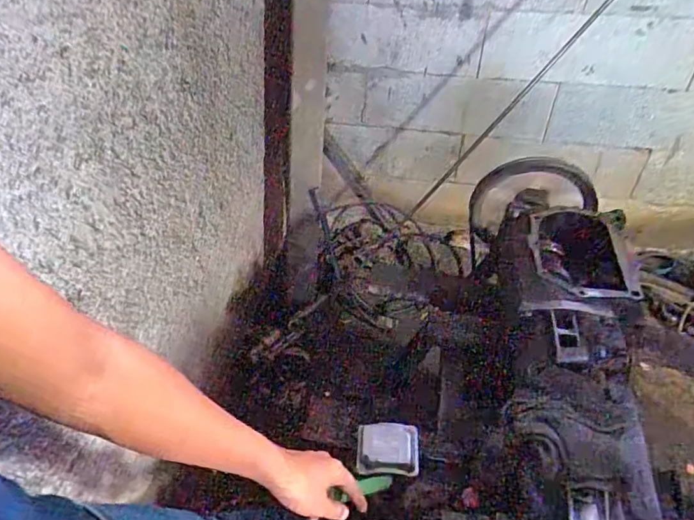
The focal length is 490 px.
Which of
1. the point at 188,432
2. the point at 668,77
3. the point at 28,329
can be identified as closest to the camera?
the point at 28,329

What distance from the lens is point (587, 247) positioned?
0.797 meters

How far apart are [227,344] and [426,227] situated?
0.844 m

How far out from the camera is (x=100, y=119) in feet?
2.653

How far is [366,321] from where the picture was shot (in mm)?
1669

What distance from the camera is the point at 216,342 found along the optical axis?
140.0 centimetres

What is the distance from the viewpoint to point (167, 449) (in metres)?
0.450

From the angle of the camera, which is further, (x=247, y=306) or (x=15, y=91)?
(x=247, y=306)

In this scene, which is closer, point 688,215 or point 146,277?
point 146,277

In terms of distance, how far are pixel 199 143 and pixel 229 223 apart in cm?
28.5

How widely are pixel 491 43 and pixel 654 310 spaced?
3.309ft

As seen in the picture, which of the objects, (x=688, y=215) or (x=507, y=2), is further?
(x=688, y=215)

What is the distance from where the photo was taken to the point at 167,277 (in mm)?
1101

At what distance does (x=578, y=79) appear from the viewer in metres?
1.375

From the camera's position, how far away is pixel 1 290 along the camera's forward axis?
11.76 inches

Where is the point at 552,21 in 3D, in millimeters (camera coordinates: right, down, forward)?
(524, -610, 1253)

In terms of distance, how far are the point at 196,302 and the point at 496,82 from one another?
3.511 feet

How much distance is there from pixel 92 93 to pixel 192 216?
41.9cm

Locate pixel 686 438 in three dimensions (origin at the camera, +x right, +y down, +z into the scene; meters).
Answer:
(0.952, 0.501, 1.416)

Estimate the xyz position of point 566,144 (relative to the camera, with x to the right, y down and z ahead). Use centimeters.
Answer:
(70.7, -37.3, 158.8)

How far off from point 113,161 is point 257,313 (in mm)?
798

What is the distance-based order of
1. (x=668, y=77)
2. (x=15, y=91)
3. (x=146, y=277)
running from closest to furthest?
(x=15, y=91), (x=146, y=277), (x=668, y=77)

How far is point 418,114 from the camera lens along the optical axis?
1.610 m
